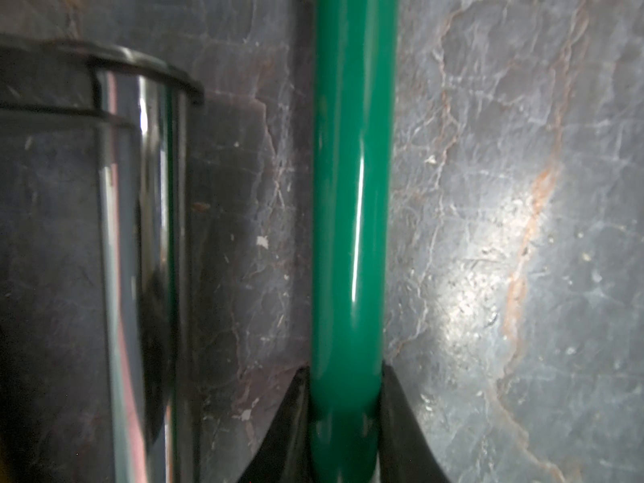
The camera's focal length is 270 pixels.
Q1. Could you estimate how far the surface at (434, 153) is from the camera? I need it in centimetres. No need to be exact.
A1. Close to 8 cm.

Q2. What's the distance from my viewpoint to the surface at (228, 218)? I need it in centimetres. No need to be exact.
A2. About 10 cm from the camera.

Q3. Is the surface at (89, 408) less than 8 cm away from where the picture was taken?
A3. no

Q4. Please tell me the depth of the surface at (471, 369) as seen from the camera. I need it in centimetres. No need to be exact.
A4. It's 9 cm away.

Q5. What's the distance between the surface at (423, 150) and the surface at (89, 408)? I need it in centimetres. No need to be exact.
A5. Around 16 cm.

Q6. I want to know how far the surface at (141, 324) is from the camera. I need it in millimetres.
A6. The depth is 79 mm.

